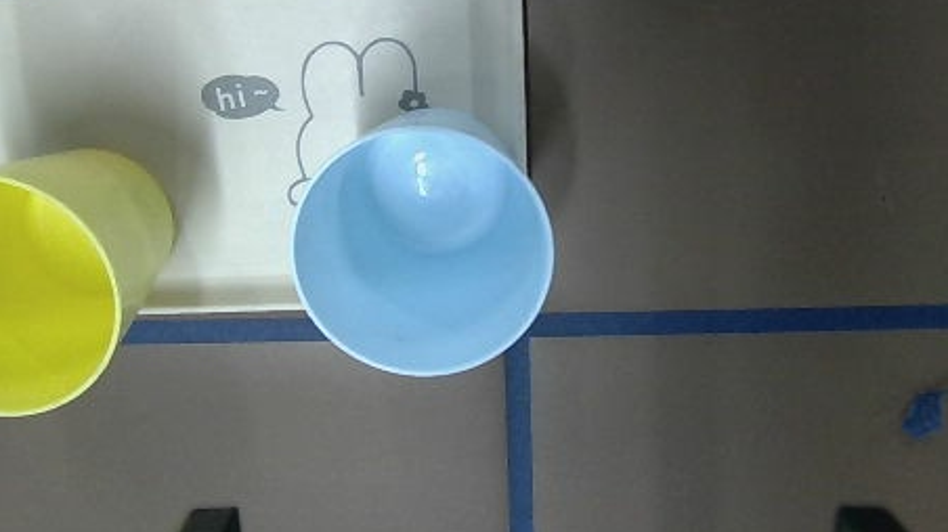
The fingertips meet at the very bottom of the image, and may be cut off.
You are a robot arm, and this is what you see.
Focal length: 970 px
Question: Up or down from the gripper's aim in the wrist cam: how far to the cup at <11, 273> in millimeters? Answer in JSON. Count down as positive.
Answer: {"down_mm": -4}

Question: How far in the gripper's pointing direction does the cup at <11, 273> lie beyond the fingertips in millimeters? Answer in JSON.
Answer: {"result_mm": 176}

Question: Where is the cup at <11, 273> left-right relative to the gripper fingers, and how far in millimeters? Answer in JSON. Use signs: + is right.
Answer: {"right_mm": -173}

